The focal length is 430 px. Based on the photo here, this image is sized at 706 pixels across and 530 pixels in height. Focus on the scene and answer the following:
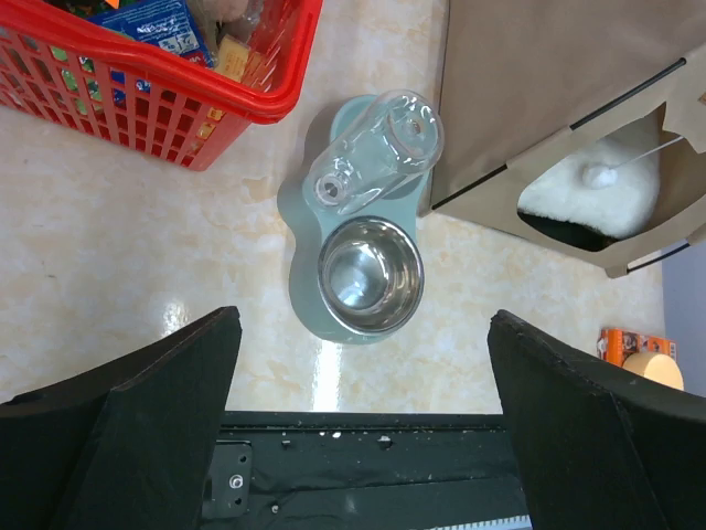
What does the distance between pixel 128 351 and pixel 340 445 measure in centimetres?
24.8

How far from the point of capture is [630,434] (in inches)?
2.72

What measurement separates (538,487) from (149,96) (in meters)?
0.313

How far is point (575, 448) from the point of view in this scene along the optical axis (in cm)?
8.7

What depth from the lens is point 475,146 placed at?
20.67 inches

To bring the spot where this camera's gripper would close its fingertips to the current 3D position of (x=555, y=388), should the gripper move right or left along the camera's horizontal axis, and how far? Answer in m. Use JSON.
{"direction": "right", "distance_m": 0.043}

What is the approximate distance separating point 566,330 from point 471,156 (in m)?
0.346

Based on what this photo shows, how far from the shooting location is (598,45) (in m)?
0.459

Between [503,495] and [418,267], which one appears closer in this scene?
[418,267]

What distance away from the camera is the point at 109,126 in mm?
369

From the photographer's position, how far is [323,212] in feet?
1.514

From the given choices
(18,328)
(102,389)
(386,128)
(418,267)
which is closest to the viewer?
(102,389)

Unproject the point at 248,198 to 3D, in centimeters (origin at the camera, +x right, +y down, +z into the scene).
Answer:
(-12.4, -7.6, 48.5)

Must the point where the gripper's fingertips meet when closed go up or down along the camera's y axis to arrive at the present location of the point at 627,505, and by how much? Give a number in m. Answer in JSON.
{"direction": "down", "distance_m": 0.021}

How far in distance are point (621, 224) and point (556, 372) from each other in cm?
64.3

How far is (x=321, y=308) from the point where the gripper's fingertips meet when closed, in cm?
31.3

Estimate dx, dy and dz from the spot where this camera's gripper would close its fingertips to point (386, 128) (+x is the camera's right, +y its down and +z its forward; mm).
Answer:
(19, -119, 164)

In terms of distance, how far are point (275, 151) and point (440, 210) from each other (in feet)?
0.757

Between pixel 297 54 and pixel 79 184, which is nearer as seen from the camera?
pixel 297 54

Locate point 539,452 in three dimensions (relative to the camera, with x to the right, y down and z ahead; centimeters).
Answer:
(4.4, 4.6, 10.5)

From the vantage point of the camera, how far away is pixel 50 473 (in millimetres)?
62

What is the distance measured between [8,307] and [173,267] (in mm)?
140

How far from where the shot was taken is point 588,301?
28.15 inches

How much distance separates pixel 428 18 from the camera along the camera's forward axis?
639mm

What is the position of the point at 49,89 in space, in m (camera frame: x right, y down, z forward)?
(-0.231, -0.131, 0.318)

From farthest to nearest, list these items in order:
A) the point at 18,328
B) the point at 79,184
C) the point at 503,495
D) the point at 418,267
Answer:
the point at 503,495 → the point at 418,267 → the point at 79,184 → the point at 18,328

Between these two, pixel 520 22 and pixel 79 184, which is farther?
pixel 520 22
